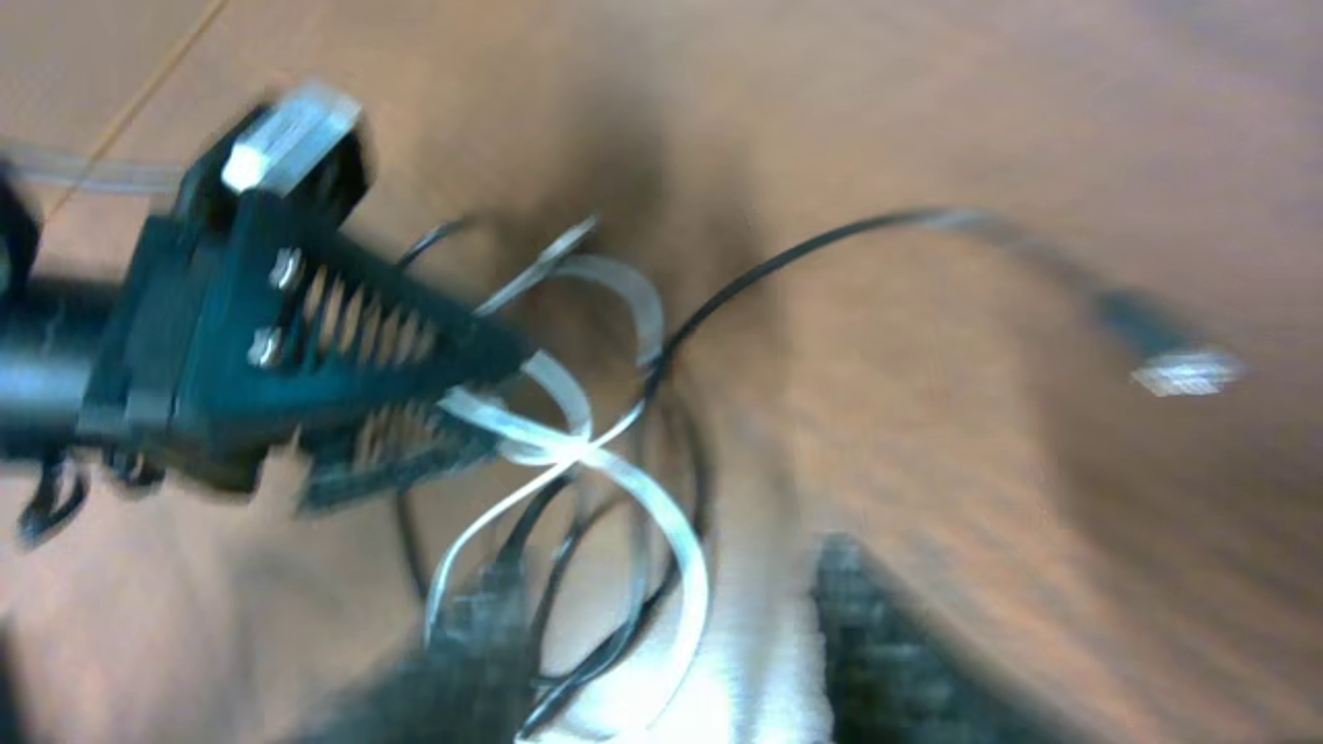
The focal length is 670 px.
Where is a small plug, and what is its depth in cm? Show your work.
Position in the image: (1187, 368)
Edges: (1138, 380), (1179, 321)
Apparent span = sqrt((1179 - 1138)**2 + (380 - 321)**2) = 72 px
Physical span ~ 2.5 cm
Depth = focal length * physical span / apparent span = 670 * 2.5 / 72 = 23.3 cm
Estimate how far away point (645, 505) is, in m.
0.282
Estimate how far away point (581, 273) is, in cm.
34.0
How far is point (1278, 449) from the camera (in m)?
0.202
